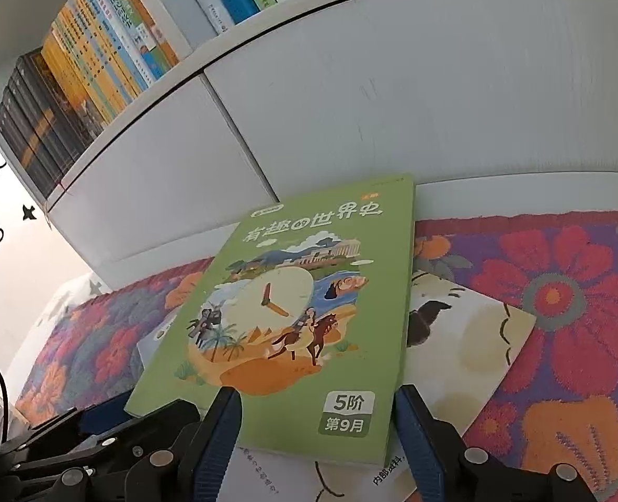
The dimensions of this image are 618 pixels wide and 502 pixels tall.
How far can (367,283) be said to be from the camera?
0.17m

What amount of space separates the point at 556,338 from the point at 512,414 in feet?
0.15

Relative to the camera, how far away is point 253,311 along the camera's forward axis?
0.618 feet

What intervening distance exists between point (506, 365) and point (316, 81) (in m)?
0.23

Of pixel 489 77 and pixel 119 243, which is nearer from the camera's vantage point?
pixel 489 77

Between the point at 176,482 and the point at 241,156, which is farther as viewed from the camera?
the point at 241,156

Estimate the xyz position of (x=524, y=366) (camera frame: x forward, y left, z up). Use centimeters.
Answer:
(11.5, -9.9, -4.8)

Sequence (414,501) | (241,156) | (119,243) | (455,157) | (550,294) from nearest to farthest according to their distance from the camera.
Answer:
(414,501)
(550,294)
(455,157)
(241,156)
(119,243)

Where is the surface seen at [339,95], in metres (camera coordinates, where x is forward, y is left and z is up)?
(0.231, -0.023, 0.123)

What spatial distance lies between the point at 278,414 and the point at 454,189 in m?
0.22

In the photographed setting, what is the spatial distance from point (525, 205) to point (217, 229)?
31.8 cm

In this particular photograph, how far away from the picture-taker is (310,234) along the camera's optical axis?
0.23 m

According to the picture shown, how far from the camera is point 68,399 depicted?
0.25 metres

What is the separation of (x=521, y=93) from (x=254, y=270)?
236mm

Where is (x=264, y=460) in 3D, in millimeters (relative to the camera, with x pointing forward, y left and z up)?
(122, 21, -93)

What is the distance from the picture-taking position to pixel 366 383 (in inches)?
4.83

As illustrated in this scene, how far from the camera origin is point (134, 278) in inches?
16.48

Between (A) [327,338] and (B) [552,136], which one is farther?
(B) [552,136]

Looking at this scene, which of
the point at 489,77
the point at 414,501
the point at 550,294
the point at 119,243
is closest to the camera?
the point at 414,501

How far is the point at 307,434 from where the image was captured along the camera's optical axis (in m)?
0.12

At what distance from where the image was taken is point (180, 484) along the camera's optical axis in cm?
6.2

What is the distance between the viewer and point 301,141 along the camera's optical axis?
0.883 feet

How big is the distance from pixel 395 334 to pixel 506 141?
0.18 metres
